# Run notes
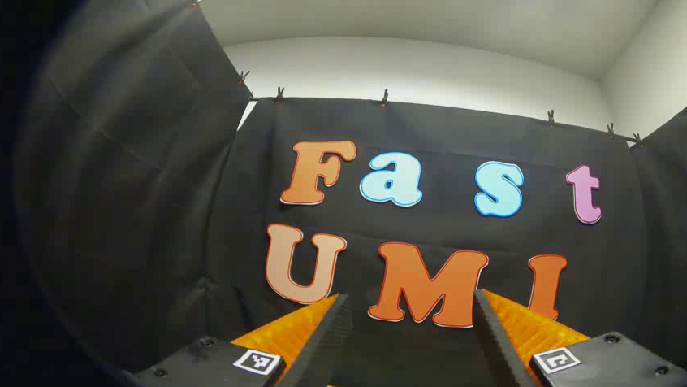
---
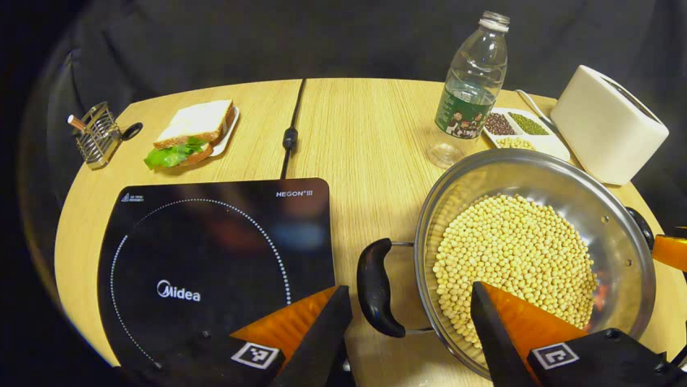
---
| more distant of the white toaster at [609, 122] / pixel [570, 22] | pixel [570, 22] |
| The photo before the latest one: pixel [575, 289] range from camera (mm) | 518 |
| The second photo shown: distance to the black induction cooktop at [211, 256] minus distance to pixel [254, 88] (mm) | -274 |
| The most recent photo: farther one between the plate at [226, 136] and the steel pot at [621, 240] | plate |
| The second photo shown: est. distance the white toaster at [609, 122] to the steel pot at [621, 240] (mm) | 243 |
